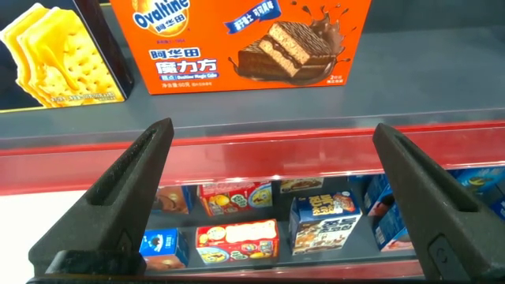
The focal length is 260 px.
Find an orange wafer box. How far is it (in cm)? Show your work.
Pixel: (240, 43)
Edge pixels: (130, 47), (357, 47)
Apparent span = 357 - 130 = 227 px
True span ~ 17.5 cm
Distance = focal length * true span / apparent span = 260 * 17.5 / 227 = 20.0 cm
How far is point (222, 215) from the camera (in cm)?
58.2
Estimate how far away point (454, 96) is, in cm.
22.7
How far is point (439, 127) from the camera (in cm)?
20.3
